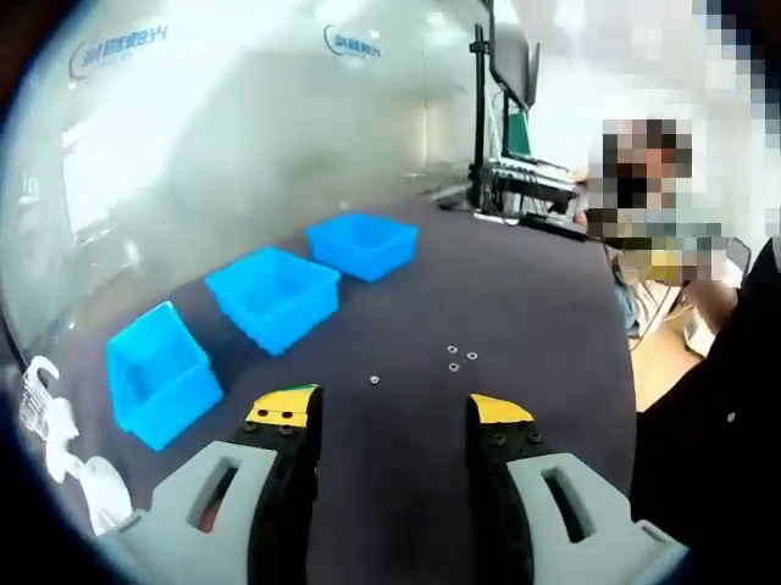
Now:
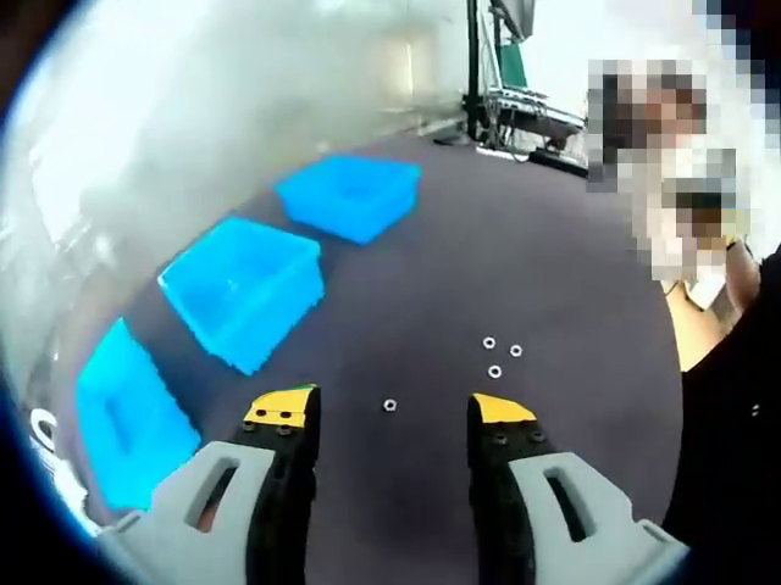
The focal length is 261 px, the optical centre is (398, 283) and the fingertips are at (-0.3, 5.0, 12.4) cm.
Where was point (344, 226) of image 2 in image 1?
[357, 266]
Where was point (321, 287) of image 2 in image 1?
[337, 305]
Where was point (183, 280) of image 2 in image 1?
[229, 283]
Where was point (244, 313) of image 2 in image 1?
[277, 312]
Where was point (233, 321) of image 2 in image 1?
[267, 316]
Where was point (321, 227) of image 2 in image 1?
[338, 266]
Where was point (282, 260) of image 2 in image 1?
[309, 282]
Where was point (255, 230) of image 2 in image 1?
[289, 258]
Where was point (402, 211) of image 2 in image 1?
[404, 260]
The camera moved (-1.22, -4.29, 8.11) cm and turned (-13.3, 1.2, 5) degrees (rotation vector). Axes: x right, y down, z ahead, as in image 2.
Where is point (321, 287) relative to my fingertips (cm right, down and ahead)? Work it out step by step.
In image 1: (337, 305)
Lens distortion: small
Without the rotation = (337, 305) rotated by (13.3, -1.2, -5) degrees = (330, 250)
Shift in y = 250 - 287 = -37 px
Pixels from centre = 250 - 283 = -33 px
Depth = (focal length · move down - pixels from centre · move ahead) / shift = (261 · (-4.29) - (-33) · 8.11) / (-37) = (-1119.69 - (-267.63)) / (-37) = -852.06 / (-37) = 23.0 cm
Right of the camera ≈ -7.0 cm
Down from the camera ≈ 0.3 cm
Offset = (right, down, depth) - fingertips = (-7.0, 0.3, 23.0) - (-0.3, 5.0, 12.4) = (-6.7, -4.7, 10.6) cm
Would the fingertips close on that exact spot? no
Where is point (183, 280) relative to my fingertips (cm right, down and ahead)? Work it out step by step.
In image 1: (229, 283)
Lens distortion: too large to triangulate
Estimated depth ≈ 21.4 cm
Right of the camera ≈ -23.7 cm
Down from the camera ≈ -0.3 cm
Offset = (right, down, depth) - fingertips = (-23.7, -0.3, 21.4) - (-0.3, 5.0, 12.4) = (-23.4, -5.3, 9.0) cm
Would the fingertips close on that exact spot? no
